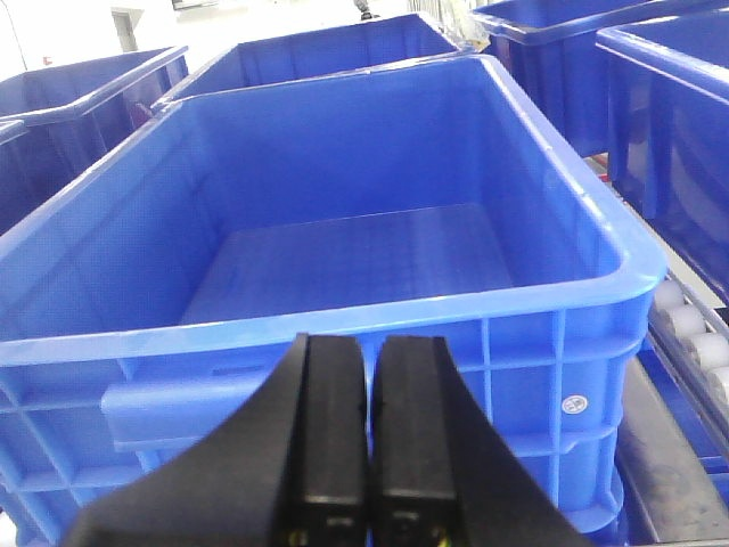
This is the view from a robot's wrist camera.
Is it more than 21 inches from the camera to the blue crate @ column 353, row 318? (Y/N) N
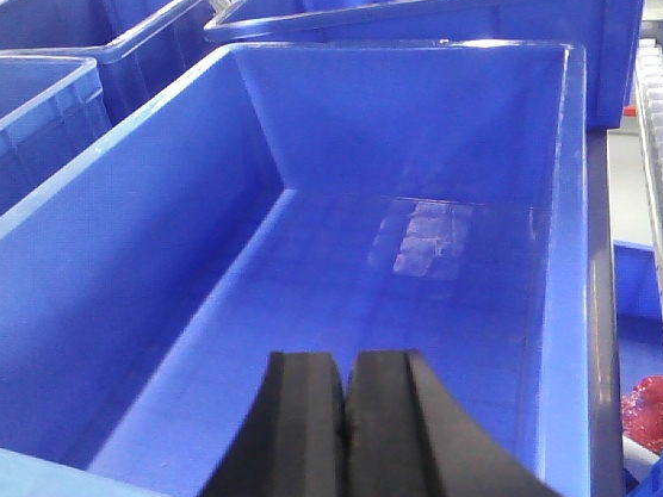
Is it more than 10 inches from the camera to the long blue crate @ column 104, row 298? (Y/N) Y
